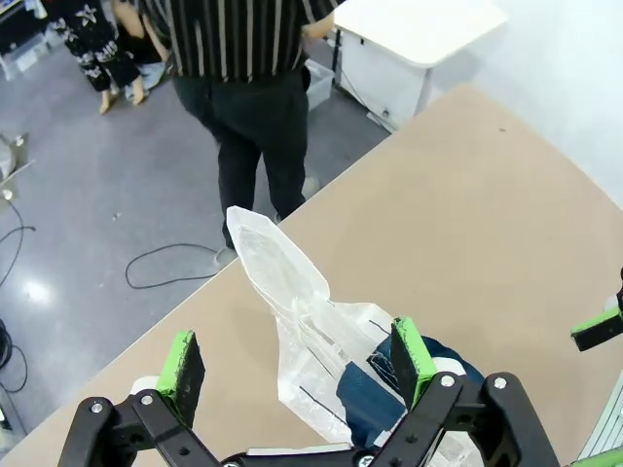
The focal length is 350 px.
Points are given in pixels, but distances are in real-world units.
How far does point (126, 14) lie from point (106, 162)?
0.851 metres

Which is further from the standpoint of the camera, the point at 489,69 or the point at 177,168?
the point at 177,168

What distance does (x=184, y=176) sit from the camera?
1659 millimetres

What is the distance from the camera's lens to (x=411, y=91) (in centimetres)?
158.8

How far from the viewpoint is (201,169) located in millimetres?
1676

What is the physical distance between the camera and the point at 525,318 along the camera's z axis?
446 millimetres

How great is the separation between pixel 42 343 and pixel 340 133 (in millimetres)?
1900

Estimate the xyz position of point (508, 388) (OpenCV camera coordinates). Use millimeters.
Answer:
(54, 39, 84)

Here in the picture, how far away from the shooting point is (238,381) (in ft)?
1.363

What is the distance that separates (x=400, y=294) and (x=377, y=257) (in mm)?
63

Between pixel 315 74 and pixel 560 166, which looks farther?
pixel 315 74

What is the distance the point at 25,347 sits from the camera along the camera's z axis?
1.268 metres

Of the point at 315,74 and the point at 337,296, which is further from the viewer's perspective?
the point at 315,74

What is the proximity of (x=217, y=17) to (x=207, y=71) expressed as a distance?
0.146 metres

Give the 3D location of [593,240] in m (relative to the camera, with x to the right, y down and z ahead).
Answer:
(0.498, -0.019, 0.501)

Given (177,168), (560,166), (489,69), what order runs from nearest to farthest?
1. (560,166)
2. (489,69)
3. (177,168)

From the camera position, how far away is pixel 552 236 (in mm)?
505

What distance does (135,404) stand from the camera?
0.084m

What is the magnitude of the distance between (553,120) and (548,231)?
2.968 ft

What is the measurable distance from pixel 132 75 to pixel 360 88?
138.2 cm

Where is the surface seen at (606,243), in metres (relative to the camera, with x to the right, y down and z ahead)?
(0.537, -0.014, 0.499)

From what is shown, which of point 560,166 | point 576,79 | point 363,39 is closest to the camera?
point 560,166

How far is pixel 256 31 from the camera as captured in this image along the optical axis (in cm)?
56.4
